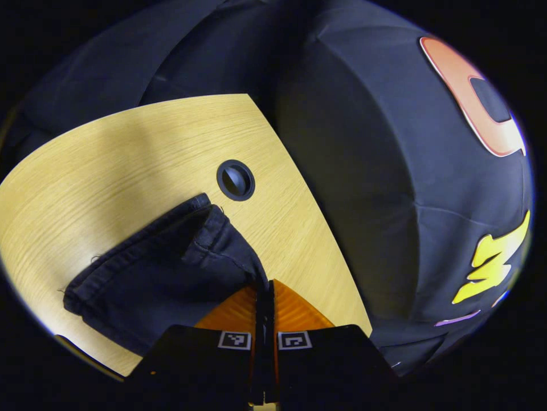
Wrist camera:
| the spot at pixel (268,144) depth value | 273 millimetres |
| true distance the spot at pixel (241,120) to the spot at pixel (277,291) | 255 millimetres |
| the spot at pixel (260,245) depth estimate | 209 millimetres |
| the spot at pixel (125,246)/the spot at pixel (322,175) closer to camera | the spot at pixel (125,246) |
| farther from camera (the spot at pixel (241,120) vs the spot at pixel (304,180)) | the spot at pixel (304,180) |
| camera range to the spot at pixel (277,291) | 117 millimetres |
